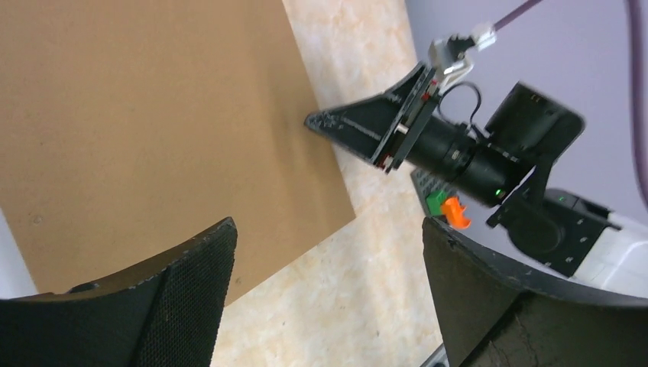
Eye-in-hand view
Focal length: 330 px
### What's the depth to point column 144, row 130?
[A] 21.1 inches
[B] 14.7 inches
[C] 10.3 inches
[C]

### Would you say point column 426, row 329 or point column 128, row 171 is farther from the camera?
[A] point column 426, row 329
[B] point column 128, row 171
[A]

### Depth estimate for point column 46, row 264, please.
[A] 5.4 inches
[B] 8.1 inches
[B]

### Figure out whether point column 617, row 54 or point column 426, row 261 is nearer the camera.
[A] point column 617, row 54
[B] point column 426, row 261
[B]

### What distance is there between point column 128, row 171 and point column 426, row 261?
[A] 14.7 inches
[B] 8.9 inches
[B]

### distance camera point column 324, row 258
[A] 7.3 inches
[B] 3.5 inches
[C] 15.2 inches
[C]

